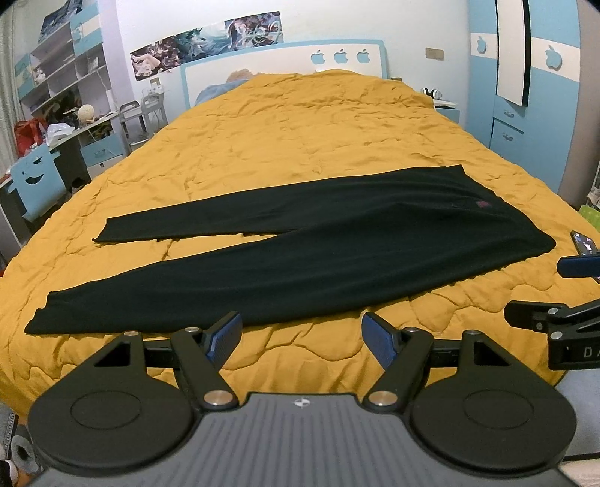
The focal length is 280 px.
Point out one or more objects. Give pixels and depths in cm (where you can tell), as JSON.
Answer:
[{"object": "blue chair", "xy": [36, 180]}, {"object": "yellow quilt", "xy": [300, 124], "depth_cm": 108.2}]

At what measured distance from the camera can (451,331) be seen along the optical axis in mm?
262

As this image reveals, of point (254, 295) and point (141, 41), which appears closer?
point (254, 295)

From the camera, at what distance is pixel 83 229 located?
21.63 inches

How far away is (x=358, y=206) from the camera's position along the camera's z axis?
479 millimetres

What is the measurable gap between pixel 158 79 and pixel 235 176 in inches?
69.58

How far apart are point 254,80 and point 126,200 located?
1.23 meters

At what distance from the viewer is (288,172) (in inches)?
26.14

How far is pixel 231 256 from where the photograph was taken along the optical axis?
15.85 inches

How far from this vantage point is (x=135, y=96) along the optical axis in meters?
1.71

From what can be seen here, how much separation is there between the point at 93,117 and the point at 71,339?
1944mm

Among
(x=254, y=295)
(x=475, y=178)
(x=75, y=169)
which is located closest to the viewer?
(x=254, y=295)

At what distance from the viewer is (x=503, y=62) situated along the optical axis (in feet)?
3.80

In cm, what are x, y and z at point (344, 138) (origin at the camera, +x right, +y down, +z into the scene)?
(14.3, -36.4, 85.0)

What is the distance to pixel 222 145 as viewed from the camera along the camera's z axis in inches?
36.97

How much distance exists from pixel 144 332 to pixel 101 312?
0.290 ft

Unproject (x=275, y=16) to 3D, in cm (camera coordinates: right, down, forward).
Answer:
(-18.0, -166.4, 145.3)

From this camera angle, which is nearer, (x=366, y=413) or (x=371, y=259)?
(x=366, y=413)
